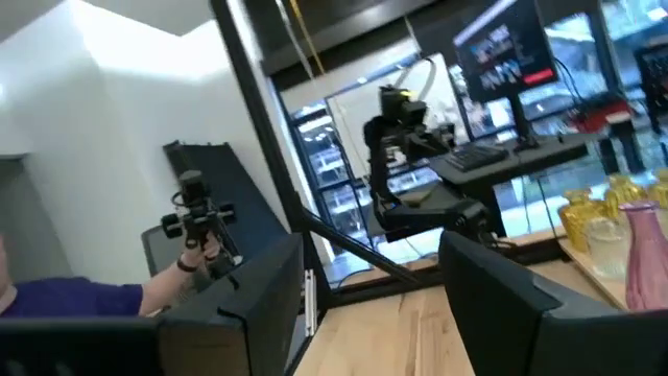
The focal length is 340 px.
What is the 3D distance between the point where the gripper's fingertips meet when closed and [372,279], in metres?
0.79

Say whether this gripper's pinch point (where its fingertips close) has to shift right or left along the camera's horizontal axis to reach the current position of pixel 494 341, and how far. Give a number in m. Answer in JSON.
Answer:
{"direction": "right", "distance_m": 0.023}

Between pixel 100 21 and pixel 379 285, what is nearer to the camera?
pixel 379 285

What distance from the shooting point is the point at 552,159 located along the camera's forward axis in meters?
1.03

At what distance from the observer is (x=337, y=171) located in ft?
11.74

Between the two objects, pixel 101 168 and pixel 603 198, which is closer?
pixel 603 198

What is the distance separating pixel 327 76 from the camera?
3381mm

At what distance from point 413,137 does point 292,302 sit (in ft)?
2.15

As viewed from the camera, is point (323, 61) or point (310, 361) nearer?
point (310, 361)

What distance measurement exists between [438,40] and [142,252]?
124.89 inches

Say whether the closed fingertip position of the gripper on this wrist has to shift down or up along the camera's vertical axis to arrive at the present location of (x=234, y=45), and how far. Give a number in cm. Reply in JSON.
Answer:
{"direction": "up", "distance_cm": 35.3}

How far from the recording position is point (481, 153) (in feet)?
3.97

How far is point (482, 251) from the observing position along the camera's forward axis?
0.289 ft

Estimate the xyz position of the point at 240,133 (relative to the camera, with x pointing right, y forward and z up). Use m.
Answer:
(-1.051, 3.543, 0.575)

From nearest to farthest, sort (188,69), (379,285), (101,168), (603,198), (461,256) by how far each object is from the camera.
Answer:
1. (461,256)
2. (603,198)
3. (379,285)
4. (101,168)
5. (188,69)

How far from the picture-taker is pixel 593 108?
8.366 ft

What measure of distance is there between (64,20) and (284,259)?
142.51 inches

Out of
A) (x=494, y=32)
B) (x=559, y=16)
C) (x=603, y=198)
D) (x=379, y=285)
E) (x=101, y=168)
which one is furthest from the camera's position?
(x=559, y=16)

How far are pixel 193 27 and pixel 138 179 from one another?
1.76m

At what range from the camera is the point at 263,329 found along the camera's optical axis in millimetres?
68

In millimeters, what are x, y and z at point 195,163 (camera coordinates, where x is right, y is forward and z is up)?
(-1333, 3096, 226)

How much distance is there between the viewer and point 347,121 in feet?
11.24

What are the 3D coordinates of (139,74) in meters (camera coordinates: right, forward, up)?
(-1.793, 2.982, 1.008)

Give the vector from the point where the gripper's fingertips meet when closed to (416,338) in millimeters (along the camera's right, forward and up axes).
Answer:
(123, 482, -246)

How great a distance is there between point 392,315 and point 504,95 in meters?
0.98

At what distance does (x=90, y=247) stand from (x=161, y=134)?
1.15 metres

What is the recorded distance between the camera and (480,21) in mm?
1249
